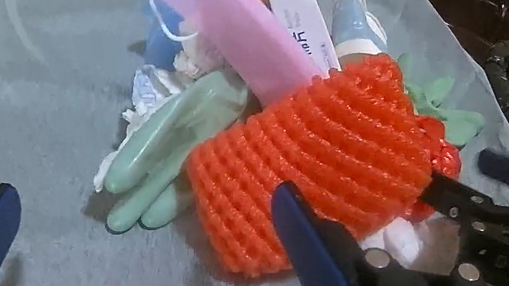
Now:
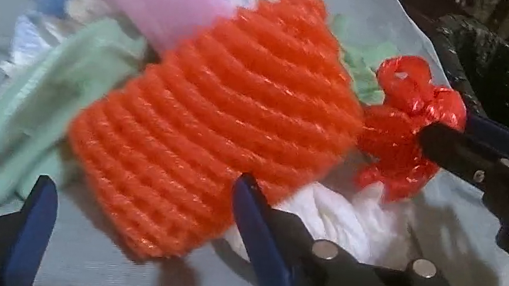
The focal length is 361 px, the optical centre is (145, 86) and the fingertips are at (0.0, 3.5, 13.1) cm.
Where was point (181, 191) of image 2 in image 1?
[262, 218]
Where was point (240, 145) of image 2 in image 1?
[317, 183]
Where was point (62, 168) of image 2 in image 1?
[176, 199]
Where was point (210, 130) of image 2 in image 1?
[293, 167]
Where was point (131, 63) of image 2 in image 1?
[236, 109]
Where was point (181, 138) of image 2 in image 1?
[269, 172]
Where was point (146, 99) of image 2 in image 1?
[246, 139]
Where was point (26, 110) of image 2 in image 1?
[153, 149]
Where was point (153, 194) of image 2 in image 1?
[240, 218]
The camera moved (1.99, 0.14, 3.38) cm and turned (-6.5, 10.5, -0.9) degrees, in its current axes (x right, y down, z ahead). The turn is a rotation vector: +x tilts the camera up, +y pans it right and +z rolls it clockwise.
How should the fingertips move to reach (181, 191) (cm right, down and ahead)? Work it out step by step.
In image 1: (262, 218)
Lens distortion: too large to triangulate
Depth by eye ~ 11.8 cm
Right of the camera = (x - centre x) * depth / focal length = (181 - 145) * 11.8 / 361 = 1.2 cm
Down from the camera = (y - centre y) * depth / focal length = (191 - 86) * 11.8 / 361 = 3.4 cm
Offset = (right, down, depth) - fingertips = (1.2, 3.4, 11.8) - (0.0, 3.5, 13.1) = (1.2, -0.1, -1.3) cm
Between the fingers? yes
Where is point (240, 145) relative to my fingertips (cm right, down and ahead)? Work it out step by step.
In image 1: (317, 183)
Lens distortion: too large to triangulate
Depth by eye ~ 11.2 cm
Right of the camera ~ 3.1 cm
Down from the camera ~ 1.9 cm
Offset = (right, down, depth) - fingertips = (3.1, 1.9, 11.2) - (0.0, 3.5, 13.1) = (3.1, -1.6, -1.9) cm
Between the fingers? no
